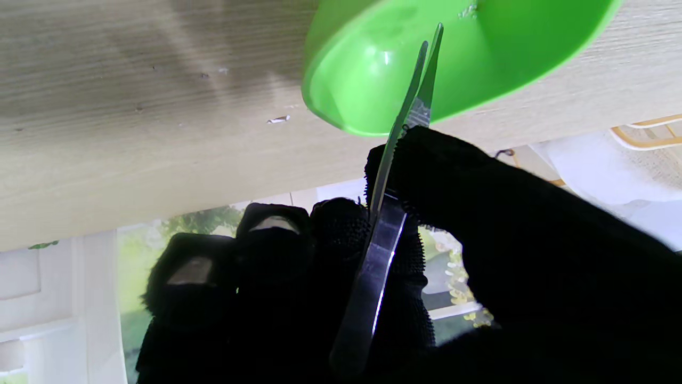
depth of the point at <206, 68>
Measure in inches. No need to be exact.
5
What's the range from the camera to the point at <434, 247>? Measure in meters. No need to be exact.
0.44
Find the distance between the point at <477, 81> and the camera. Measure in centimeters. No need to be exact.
13
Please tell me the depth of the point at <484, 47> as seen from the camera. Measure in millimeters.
126
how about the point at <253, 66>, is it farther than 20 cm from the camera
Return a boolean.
False
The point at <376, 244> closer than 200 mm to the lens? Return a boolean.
True
